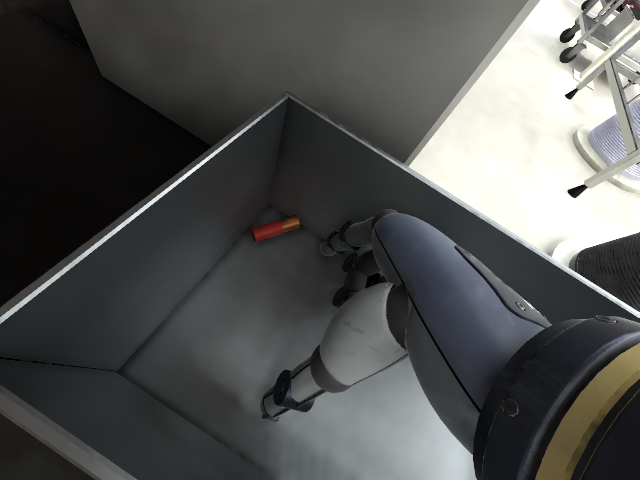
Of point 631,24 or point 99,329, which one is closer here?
point 99,329

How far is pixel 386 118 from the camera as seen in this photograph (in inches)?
6.33

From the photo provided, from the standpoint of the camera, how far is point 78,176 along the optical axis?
216 millimetres

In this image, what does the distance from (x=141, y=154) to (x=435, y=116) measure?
0.243 m

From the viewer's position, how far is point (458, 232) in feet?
0.535

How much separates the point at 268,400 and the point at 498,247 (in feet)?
0.517

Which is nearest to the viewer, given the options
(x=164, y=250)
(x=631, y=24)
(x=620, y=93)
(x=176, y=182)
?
(x=176, y=182)

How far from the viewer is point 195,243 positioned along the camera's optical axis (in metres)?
0.154

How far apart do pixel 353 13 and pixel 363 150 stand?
0.211 feet

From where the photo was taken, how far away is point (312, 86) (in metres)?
0.169

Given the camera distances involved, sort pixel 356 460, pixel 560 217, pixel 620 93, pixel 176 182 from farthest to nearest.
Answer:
pixel 620 93 → pixel 560 217 → pixel 356 460 → pixel 176 182

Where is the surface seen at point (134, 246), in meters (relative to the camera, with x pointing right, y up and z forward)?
(-0.074, -0.003, 0.106)

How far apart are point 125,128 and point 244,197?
16.5 cm

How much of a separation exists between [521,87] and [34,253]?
1816 mm

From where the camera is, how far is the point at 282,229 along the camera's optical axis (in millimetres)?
224

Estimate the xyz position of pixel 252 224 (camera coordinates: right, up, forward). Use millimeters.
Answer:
(-58, 13, 229)

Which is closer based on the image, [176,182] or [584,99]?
[176,182]

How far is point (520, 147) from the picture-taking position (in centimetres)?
103.9

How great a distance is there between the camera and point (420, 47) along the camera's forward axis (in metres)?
0.128

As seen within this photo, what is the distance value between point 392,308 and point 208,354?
0.139 m

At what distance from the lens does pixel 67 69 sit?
0.262m

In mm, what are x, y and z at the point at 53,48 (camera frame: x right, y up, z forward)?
(-269, 193, 269)

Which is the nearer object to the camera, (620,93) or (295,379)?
(295,379)
